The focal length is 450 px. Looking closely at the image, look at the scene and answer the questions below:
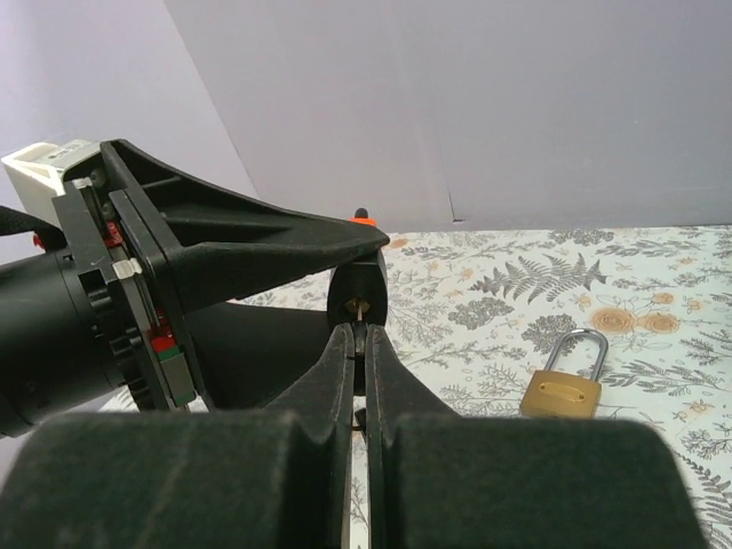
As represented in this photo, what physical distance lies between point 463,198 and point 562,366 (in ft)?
1.107

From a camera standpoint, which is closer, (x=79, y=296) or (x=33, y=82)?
(x=79, y=296)

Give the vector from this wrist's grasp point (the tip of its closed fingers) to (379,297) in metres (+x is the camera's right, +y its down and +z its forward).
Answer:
(0.006, -0.012, 0.026)

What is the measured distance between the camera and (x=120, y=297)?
12.5 cm

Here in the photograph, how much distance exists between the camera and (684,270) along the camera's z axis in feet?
1.562

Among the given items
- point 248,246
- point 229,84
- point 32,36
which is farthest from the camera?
point 229,84

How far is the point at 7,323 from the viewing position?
0.446ft

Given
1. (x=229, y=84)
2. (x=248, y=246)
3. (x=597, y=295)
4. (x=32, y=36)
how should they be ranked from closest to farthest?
1. (x=248, y=246)
2. (x=597, y=295)
3. (x=32, y=36)
4. (x=229, y=84)

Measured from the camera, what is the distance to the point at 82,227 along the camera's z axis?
0.152m

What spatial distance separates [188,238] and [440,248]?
555 mm

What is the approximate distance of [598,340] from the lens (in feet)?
1.434

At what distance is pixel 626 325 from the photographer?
1.450 ft

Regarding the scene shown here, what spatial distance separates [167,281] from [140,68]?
730 mm

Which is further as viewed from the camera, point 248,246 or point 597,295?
point 597,295

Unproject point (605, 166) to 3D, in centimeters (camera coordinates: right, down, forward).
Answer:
(30.1, -14.2, 56.0)

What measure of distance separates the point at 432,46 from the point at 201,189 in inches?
19.75

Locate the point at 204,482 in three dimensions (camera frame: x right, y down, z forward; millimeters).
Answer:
(-11, 14, 31)

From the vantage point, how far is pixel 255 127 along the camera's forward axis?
804 millimetres

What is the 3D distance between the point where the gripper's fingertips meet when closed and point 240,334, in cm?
7.5

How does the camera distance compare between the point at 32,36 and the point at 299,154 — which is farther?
the point at 299,154

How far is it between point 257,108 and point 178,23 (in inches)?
7.28

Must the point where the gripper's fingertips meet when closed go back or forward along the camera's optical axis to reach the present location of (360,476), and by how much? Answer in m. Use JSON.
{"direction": "forward", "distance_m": 0.249}

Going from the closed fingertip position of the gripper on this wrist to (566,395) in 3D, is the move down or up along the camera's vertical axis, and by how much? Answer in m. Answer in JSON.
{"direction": "down", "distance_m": 0.080}

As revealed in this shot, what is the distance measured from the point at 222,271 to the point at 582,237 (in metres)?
0.559

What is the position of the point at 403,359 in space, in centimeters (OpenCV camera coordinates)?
(4.1, 9.0, 50.4)

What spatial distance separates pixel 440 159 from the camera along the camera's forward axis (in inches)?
26.29

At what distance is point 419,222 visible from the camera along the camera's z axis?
0.758m
